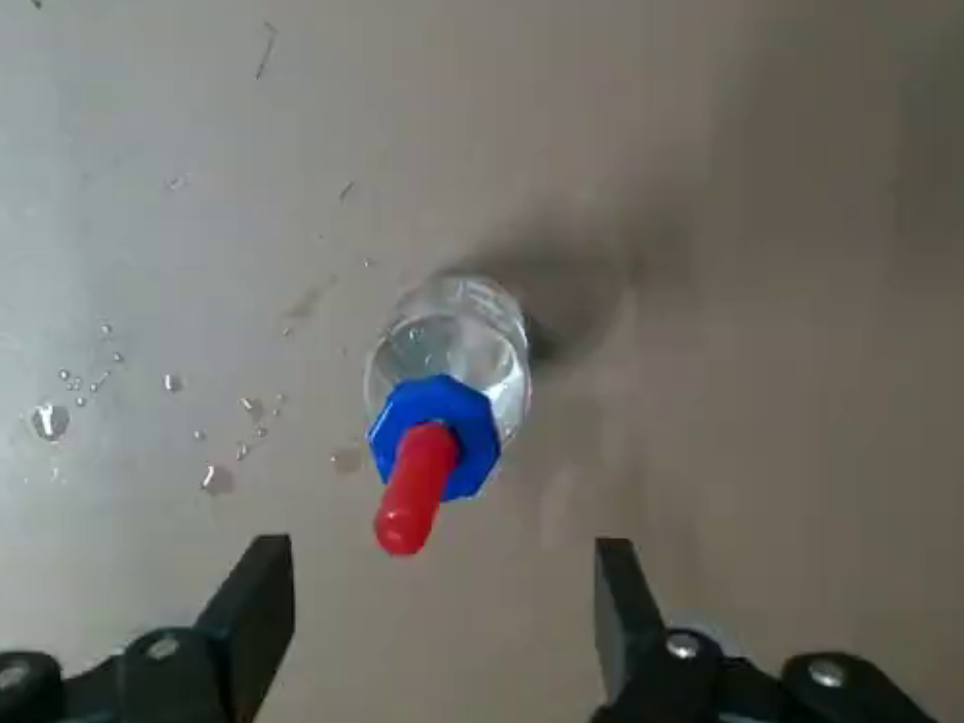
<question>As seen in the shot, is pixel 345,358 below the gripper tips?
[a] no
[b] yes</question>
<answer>a</answer>
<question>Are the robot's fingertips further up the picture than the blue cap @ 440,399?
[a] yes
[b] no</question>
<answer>b</answer>
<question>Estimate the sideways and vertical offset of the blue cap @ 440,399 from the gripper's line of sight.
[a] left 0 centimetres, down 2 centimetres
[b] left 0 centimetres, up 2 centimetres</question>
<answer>b</answer>
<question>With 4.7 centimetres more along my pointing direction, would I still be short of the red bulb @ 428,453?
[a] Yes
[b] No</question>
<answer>b</answer>
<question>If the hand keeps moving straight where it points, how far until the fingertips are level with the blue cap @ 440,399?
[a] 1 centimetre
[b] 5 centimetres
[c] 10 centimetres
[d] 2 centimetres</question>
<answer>b</answer>
